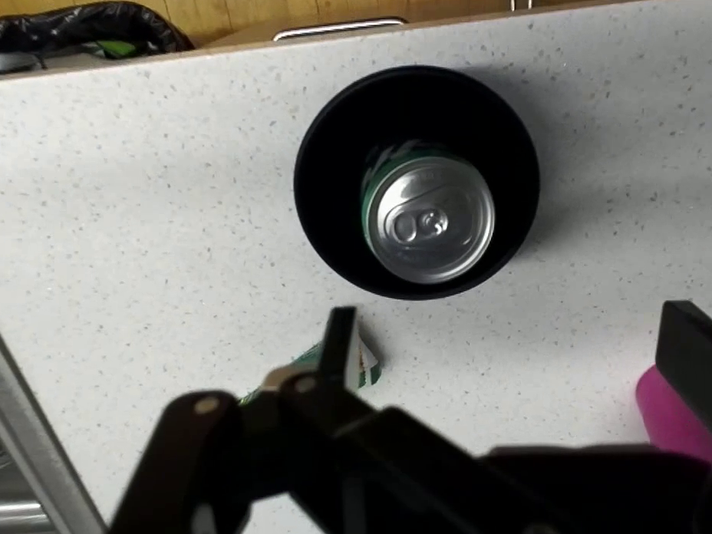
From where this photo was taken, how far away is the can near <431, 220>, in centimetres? Approx. 24.0 cm.
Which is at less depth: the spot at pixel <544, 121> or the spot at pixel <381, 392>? The spot at pixel <544, 121>.
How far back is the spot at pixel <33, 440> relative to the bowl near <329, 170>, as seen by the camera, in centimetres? Approx. 16.5 cm.
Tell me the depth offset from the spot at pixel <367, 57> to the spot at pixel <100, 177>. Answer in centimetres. Approx. 4.8 cm.
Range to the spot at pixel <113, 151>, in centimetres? Approx. 34.7 cm.
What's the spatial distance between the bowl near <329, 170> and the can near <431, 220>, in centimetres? Approx. 8.1 cm.
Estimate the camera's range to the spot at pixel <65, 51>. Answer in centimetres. Approx. 70.2 cm.
